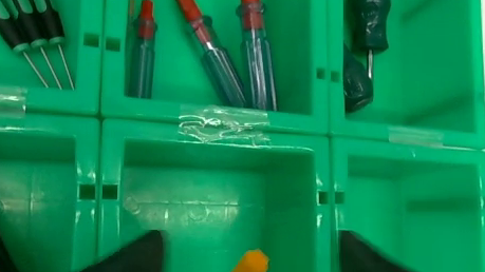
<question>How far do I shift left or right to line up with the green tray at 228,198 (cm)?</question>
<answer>Left by 2.0 cm.</answer>
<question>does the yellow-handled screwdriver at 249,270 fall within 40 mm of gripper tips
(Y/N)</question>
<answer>N.</answer>
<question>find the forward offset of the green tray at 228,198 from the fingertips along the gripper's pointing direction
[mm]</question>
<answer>Around 96 mm.</answer>
